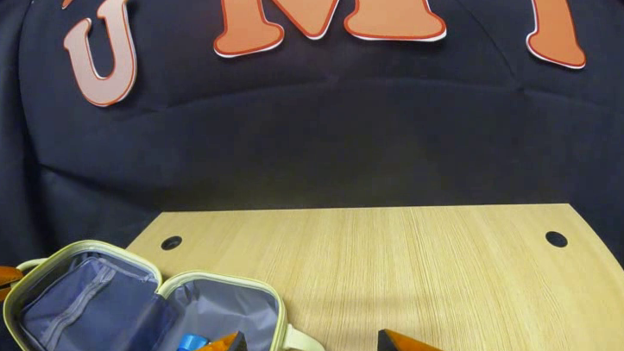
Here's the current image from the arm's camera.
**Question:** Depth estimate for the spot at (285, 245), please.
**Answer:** Roughly 52 cm.

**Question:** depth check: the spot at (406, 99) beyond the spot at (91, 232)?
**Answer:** No.

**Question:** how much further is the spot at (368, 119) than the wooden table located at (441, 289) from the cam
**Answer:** Roughly 10 cm.

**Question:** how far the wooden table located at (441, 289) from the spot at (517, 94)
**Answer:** Roughly 40 cm.

